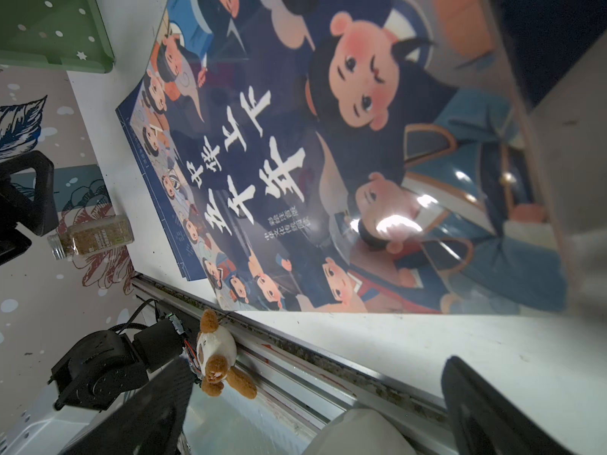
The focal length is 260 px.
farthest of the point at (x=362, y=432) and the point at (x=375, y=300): The point at (x=362, y=432).
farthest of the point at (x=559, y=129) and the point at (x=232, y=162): The point at (x=232, y=162).
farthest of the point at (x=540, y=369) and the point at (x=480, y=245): The point at (x=540, y=369).
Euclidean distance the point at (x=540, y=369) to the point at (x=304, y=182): 13 cm.
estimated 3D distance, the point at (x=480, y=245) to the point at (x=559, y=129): 5 cm.
